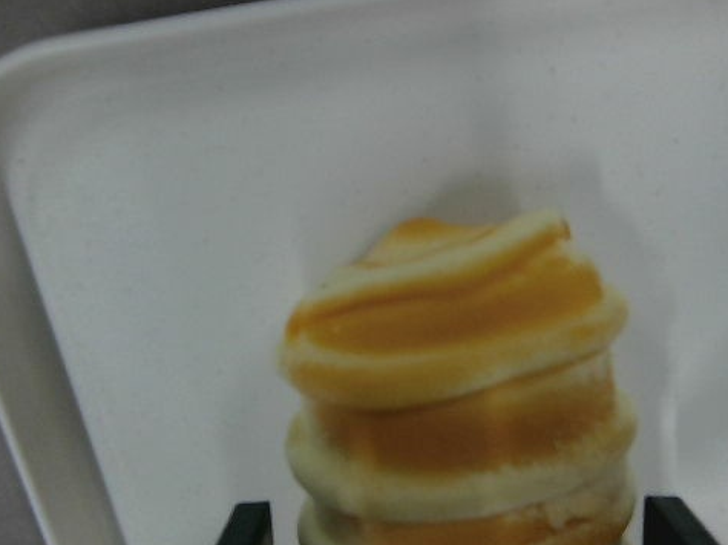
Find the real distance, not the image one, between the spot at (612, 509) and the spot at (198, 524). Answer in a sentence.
I'd say 3.8 inches.
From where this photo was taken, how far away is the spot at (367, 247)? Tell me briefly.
About 5.9 inches.
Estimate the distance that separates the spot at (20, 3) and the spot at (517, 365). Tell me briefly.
About 4.5 inches.
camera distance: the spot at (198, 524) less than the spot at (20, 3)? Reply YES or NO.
NO.
